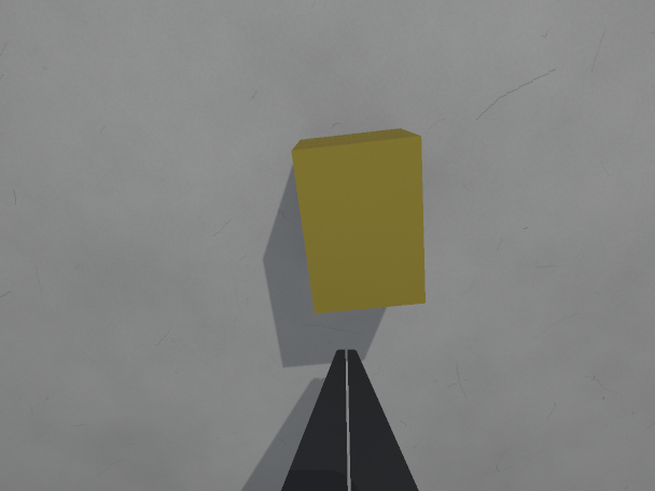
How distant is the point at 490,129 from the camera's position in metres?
0.120

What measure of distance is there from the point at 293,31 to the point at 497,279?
0.108m

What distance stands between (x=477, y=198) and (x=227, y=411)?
13.2cm

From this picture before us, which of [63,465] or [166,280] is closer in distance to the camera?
[166,280]

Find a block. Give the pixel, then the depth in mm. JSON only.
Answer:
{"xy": [362, 219], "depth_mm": 100}

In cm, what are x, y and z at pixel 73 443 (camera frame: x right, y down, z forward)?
(-11.3, 8.8, 16.9)

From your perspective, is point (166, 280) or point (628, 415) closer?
point (166, 280)

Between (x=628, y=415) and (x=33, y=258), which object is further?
(x=628, y=415)

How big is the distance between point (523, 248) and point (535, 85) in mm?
54

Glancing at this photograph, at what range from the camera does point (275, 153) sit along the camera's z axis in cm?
12.4

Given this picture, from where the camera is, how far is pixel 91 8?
11.0cm

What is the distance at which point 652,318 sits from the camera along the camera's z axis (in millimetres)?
144

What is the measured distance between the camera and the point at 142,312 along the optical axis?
0.477 ft

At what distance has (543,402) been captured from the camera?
6.26 inches

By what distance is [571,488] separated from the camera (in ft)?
0.580

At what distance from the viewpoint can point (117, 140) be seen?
0.403 feet

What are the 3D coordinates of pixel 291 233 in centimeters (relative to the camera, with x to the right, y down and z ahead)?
(-1.3, -0.4, 13.3)

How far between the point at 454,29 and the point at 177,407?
174 millimetres
